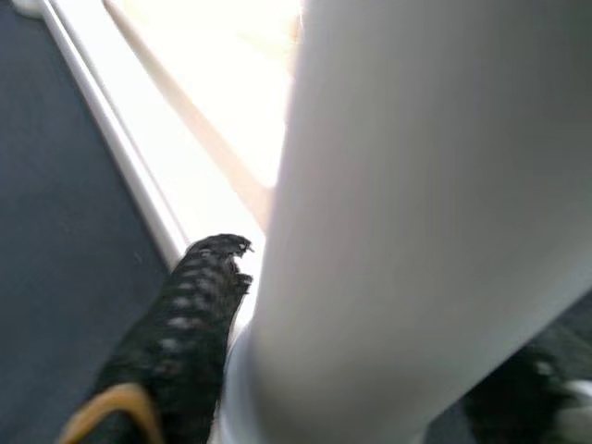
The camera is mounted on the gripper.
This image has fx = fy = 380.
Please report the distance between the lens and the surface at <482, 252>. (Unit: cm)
Around 5.0 cm
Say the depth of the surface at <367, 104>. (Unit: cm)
Around 5.1 cm
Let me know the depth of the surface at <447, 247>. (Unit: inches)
Around 2.0 in
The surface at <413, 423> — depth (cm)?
Around 6.3 cm
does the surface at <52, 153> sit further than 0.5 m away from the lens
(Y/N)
N
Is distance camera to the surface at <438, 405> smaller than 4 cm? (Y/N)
N
